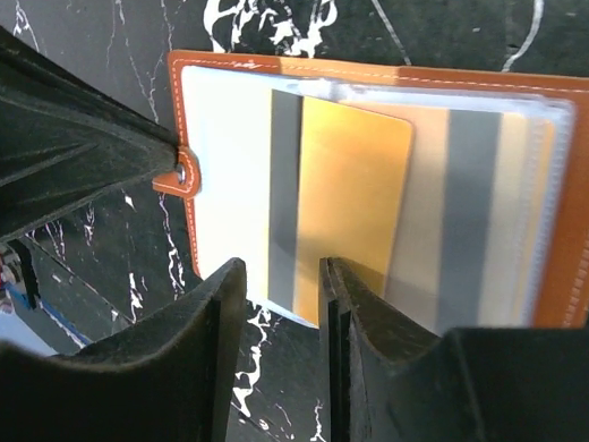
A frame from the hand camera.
proximity winner the spot at pixel column 432, row 117 vs the spot at pixel column 280, row 98 = the spot at pixel column 432, row 117
the spot at pixel column 145, row 8 camera depth = 178 millimetres
the spot at pixel column 177, row 77 distance from lens = 174 millimetres
spatial distance the spot at pixel column 199, row 125 to the spot at pixel column 280, row 98 = 41 millimetres
farther from camera (the spot at pixel column 168, row 358 vs the spot at pixel column 199, row 125) = the spot at pixel column 199, row 125
measured depth of the spot at pixel column 423, row 347 = 75 millimetres
3D distance between the spot at pixel column 423, row 347 and the spot at pixel column 168, row 358 = 41 millimetres
